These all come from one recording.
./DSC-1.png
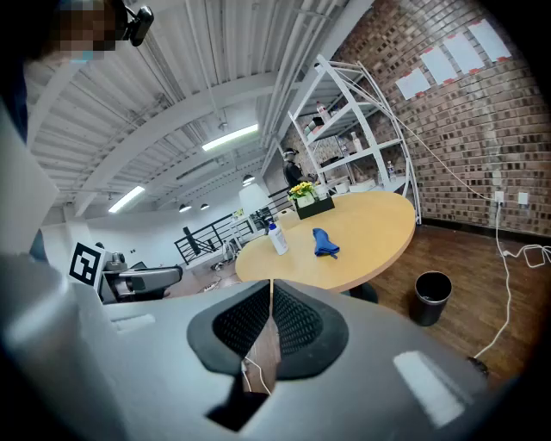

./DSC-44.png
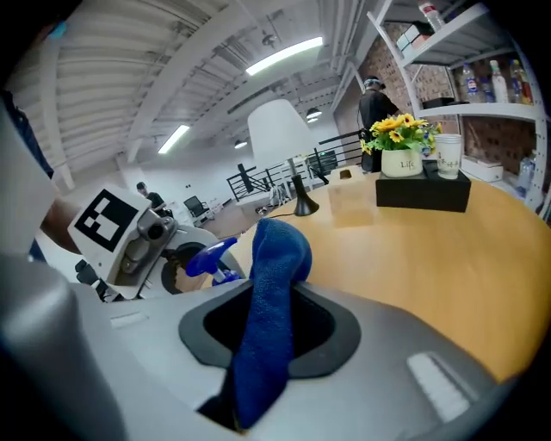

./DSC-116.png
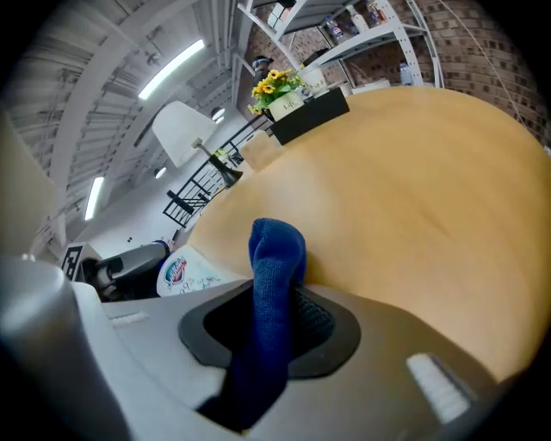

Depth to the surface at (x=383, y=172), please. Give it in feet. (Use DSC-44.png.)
1 foot
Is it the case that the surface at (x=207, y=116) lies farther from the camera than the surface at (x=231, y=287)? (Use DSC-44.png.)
Yes
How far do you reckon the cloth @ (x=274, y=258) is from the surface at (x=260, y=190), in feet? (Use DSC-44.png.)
13 feet
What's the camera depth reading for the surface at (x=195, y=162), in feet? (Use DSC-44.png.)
13 feet
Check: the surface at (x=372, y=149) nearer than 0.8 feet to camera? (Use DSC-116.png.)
Yes
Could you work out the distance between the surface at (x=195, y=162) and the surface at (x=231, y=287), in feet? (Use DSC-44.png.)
17 feet
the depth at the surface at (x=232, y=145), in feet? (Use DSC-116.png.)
9 feet
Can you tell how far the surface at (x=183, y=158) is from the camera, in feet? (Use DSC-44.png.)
12 feet
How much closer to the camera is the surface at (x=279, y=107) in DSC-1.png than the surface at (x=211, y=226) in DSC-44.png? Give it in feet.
4 feet
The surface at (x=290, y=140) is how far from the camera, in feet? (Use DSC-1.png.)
10 feet
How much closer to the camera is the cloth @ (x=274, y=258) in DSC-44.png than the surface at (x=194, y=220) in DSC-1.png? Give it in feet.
14 feet
